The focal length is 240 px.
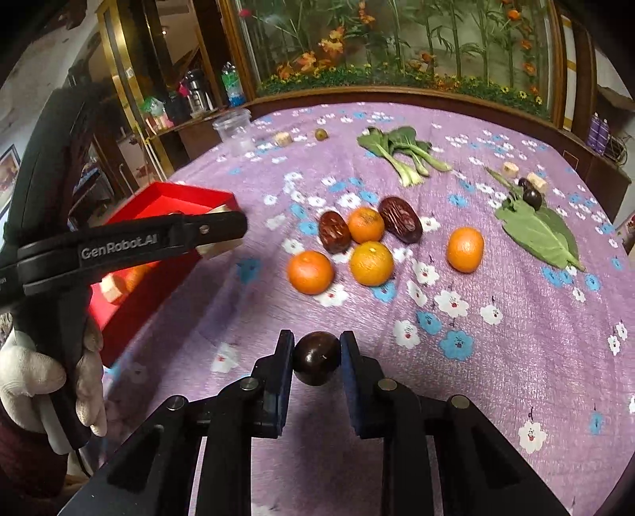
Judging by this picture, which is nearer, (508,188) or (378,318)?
(378,318)

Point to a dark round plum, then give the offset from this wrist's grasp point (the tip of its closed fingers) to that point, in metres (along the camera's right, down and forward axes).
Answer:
(316, 358), offset (0.000, 0.003, -0.021)

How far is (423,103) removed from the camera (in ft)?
2.941

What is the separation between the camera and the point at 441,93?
0.815 metres

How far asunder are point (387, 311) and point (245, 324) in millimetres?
106

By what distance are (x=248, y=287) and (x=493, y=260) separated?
8.72 inches

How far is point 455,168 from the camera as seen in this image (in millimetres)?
283

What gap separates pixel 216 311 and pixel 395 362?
5.67 inches

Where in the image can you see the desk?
(516, 357)

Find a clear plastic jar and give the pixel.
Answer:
(234, 129)

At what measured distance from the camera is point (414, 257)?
0.188 m

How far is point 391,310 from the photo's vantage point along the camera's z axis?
164mm

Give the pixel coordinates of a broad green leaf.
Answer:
[540, 234]

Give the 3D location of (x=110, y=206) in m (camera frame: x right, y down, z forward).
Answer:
(-3.175, -1.048, 2.721)

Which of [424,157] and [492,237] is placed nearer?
[492,237]

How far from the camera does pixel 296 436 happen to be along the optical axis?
121mm

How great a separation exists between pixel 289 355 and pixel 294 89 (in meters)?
1.495

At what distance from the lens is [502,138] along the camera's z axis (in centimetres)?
35.8

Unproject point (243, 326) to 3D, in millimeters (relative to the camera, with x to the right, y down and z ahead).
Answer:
(-54, 40, 178)

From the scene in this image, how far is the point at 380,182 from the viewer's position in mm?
274

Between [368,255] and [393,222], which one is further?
[393,222]

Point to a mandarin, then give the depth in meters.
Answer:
(366,225), 0.196 meters

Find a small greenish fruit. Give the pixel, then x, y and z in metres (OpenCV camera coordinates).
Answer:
(320,134), at (0.013, -0.256, 0.396)
